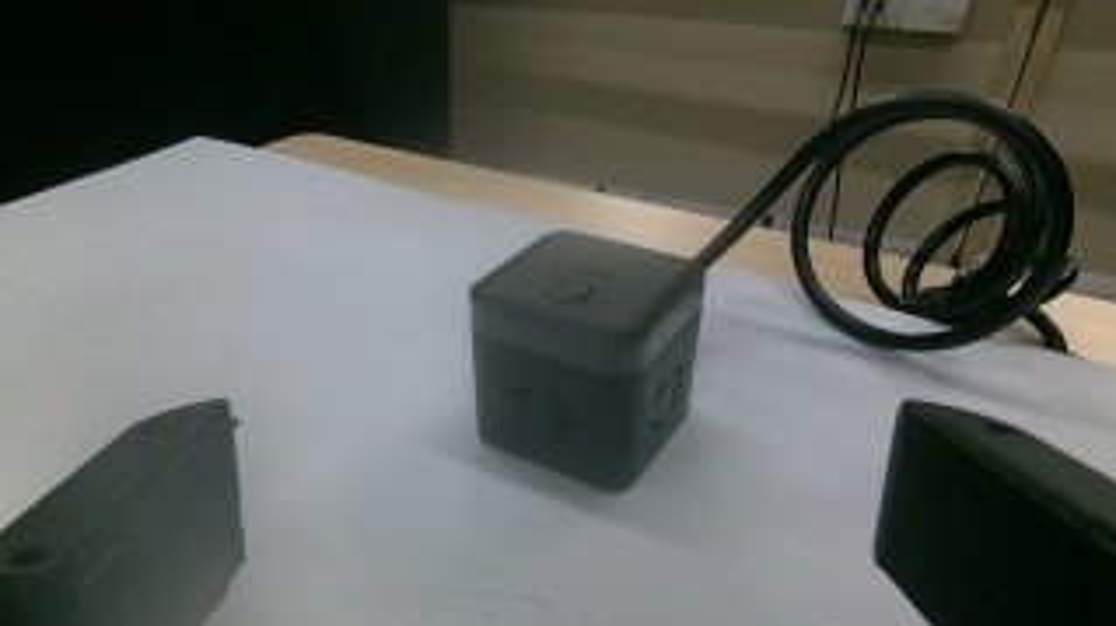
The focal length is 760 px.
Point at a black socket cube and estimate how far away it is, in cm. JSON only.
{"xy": [585, 306], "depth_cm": 22.3}
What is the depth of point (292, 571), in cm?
21.9
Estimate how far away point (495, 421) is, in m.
0.252
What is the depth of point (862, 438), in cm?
25.6
